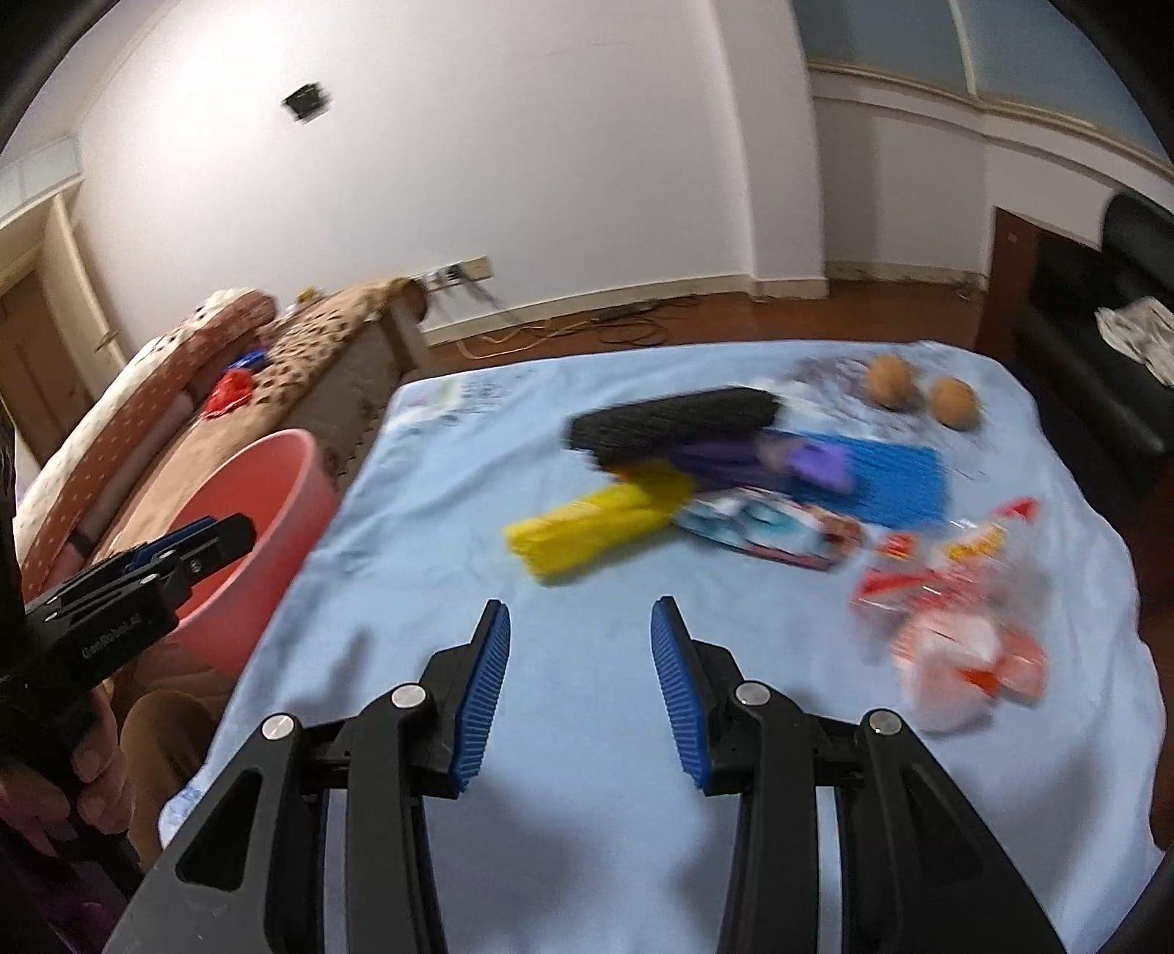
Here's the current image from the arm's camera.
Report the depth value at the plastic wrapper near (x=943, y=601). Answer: about 116 mm
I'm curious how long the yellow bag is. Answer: about 91 mm
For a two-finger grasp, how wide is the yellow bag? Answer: about 28 mm
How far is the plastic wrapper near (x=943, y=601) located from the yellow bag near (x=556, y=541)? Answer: about 168 mm
